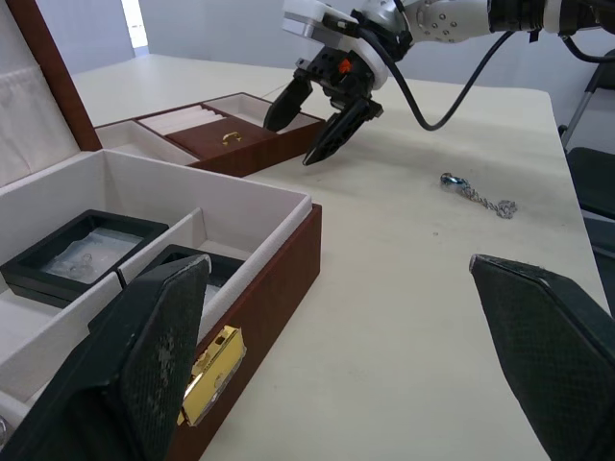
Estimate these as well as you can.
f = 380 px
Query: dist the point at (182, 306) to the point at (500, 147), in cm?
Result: 42.3 centimeters.
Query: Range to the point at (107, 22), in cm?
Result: 85.3 centimeters.
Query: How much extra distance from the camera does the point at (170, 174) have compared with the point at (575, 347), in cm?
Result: 18.1 centimeters.
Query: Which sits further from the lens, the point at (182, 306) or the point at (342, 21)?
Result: The point at (342, 21).
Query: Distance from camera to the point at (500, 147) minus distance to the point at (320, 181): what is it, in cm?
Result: 6.3 centimeters.
